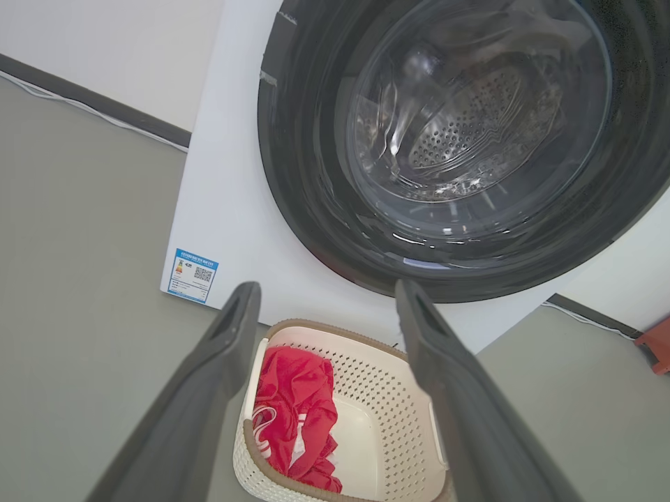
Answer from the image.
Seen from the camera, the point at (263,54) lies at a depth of 38.5 centimeters.
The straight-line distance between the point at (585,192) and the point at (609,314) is 155.1 centimeters.
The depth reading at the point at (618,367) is 140.9 centimeters.
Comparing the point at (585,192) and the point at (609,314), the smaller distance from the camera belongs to the point at (585,192).
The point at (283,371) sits 53.6 centimeters from the camera.
